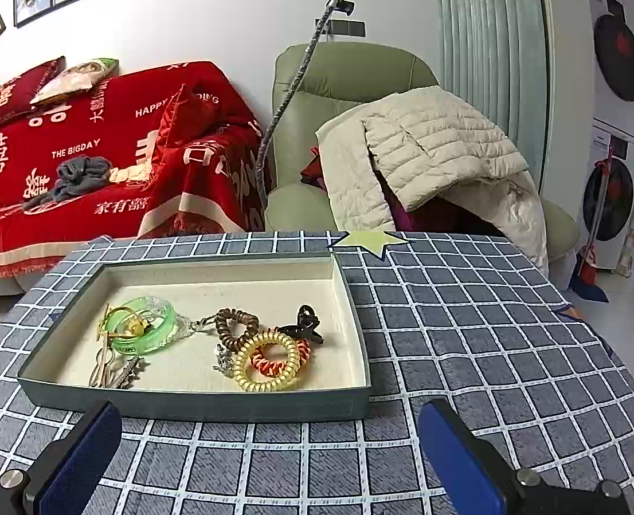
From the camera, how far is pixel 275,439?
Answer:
About 0.220m.
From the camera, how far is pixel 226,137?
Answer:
About 1.262m.
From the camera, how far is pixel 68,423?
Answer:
About 0.207m.
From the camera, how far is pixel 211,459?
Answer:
About 0.200m.
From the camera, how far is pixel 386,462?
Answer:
About 0.204m.
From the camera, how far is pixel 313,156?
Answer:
About 1.198m.
